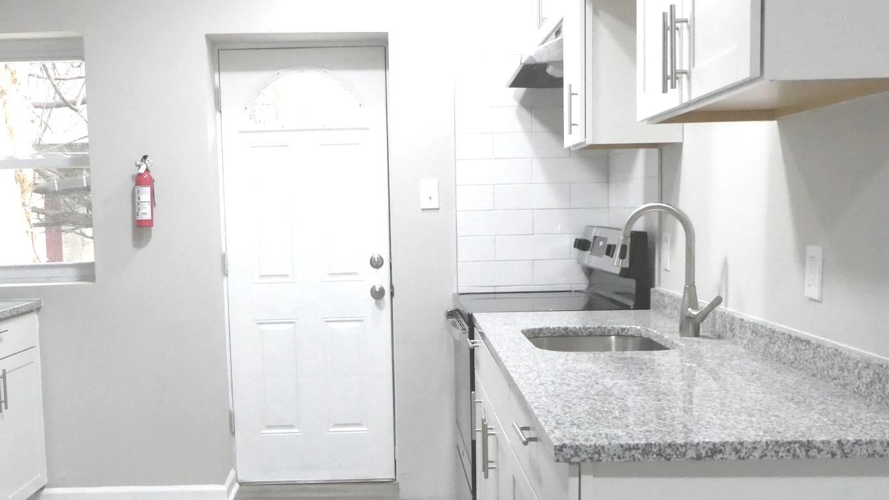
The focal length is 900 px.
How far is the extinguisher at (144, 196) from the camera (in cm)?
375.5
